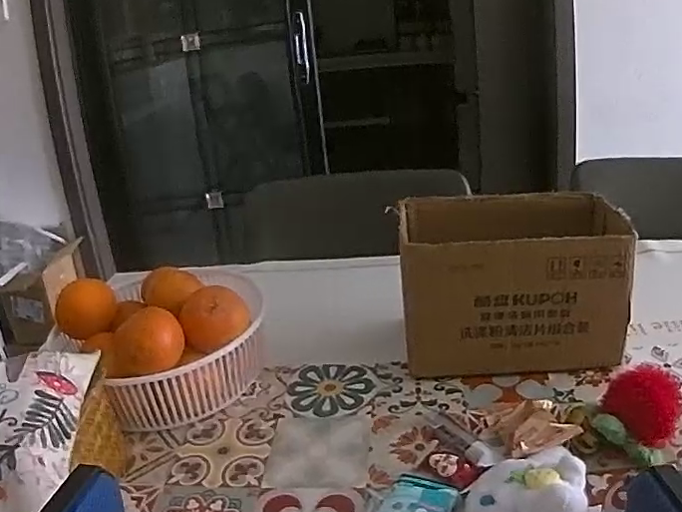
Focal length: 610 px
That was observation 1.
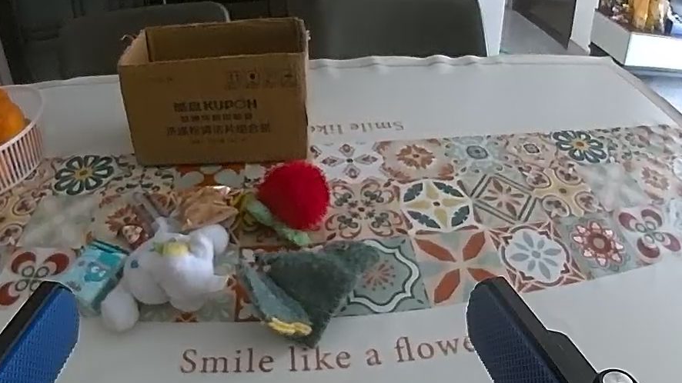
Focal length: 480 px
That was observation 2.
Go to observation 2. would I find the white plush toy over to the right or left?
left
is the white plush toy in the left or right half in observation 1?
right
